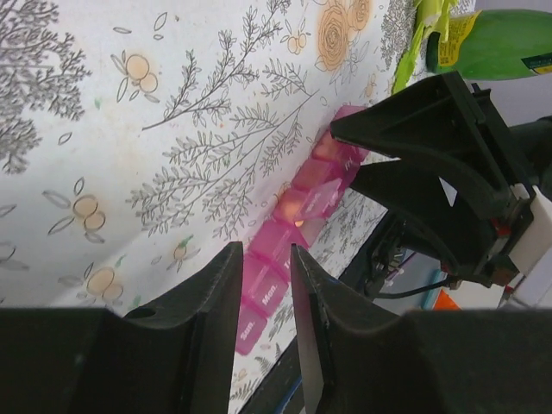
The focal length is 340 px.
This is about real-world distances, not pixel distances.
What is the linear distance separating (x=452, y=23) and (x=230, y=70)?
0.308 metres

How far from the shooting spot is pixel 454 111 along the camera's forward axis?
202 millimetres

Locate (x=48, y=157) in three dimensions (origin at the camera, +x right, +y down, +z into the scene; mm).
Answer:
(-81, -19, 122)

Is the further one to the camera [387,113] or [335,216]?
[335,216]

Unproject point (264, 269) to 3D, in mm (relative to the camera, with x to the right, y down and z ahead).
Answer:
(-3, 37, 213)

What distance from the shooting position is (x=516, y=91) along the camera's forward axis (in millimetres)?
545

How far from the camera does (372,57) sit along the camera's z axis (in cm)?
28.6

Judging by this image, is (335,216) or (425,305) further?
(425,305)

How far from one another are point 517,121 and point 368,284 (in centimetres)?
41.8

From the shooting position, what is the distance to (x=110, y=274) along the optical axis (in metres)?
0.155

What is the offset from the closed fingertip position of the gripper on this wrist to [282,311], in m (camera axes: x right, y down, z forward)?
(0.013, 0.069, 0.142)

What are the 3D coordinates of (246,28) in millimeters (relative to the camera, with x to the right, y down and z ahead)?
(-12, -94, 175)

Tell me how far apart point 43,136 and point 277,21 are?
0.448 ft

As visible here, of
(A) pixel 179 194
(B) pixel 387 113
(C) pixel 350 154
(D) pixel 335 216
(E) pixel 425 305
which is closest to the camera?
(A) pixel 179 194

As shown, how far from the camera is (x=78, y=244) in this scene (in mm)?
140

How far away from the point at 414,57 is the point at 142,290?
0.331 m

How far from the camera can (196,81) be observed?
0.529 feet

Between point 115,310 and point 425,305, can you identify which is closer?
point 115,310

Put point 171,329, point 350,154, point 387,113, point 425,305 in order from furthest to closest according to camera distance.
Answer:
1. point 425,305
2. point 350,154
3. point 387,113
4. point 171,329

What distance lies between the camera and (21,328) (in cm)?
3.3

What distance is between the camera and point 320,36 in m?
0.224

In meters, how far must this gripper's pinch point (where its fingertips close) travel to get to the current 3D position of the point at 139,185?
0.065

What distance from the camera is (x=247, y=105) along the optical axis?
7.54 inches

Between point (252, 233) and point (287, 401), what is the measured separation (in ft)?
0.753

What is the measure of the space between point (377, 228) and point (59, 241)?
0.359 meters

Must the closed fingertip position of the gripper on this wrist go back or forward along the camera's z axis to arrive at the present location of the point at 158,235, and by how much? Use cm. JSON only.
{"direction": "forward", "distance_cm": 2.0}

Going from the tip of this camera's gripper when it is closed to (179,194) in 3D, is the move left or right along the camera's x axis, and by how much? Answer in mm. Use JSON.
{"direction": "left", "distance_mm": 44}
